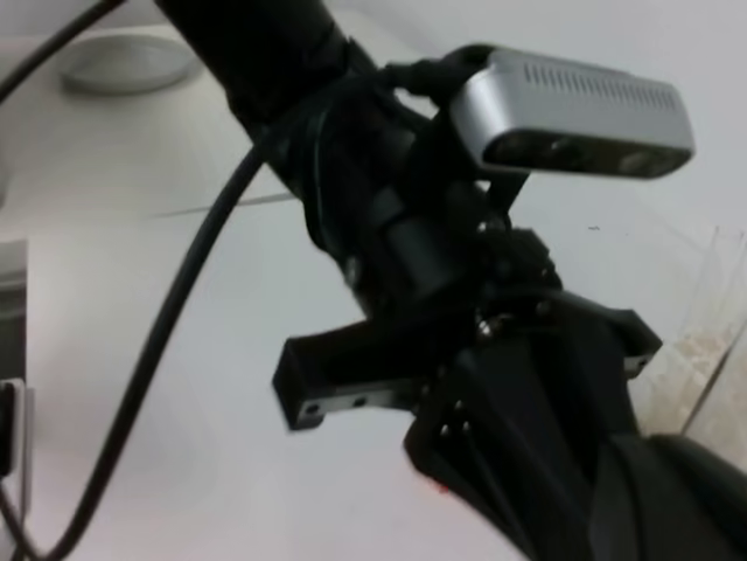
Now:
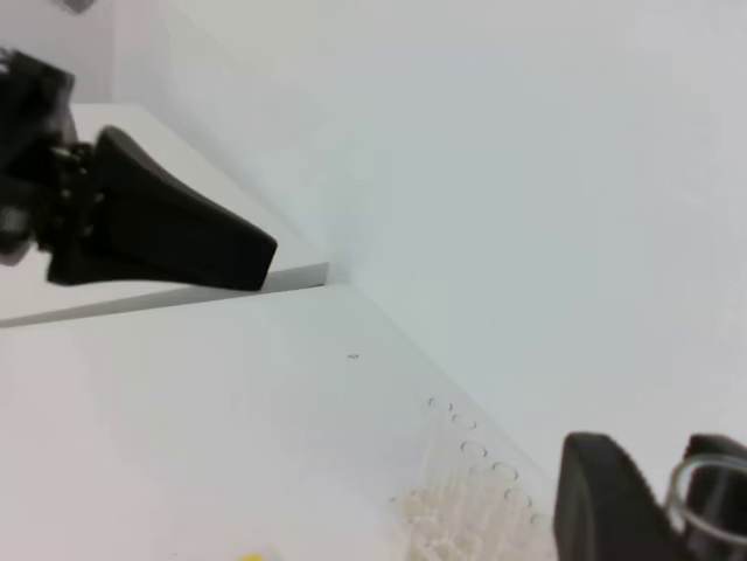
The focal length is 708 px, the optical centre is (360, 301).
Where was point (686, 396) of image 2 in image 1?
out of view
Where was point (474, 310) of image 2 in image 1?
[738, 170]
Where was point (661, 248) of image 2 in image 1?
out of view
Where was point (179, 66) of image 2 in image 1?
out of view
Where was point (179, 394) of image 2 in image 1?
hidden
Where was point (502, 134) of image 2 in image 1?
out of view
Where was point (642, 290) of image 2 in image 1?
out of view
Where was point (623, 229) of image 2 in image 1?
out of view
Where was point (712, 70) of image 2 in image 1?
out of view
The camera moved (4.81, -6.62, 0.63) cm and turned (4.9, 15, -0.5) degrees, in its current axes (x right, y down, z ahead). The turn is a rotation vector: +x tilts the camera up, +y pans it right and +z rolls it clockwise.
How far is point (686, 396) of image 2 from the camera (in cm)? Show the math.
Same point in image 1: out of view, so can't triangulate
Depth ≈ 54.4 cm
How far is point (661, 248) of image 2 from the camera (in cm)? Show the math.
Same point in image 1: out of view, so can't triangulate
Depth ≈ 54.6 cm
